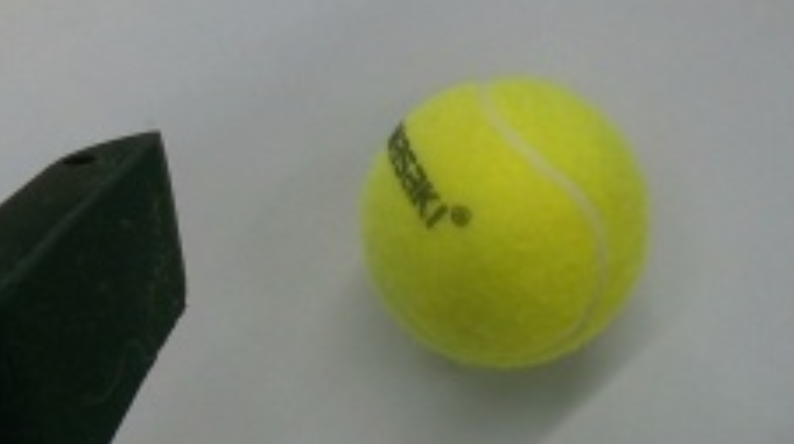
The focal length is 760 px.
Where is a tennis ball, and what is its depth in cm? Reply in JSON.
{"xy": [501, 194], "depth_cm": 14.7}
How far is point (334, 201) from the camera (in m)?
0.216
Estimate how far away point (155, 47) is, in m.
0.239
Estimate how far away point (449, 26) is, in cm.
24.2
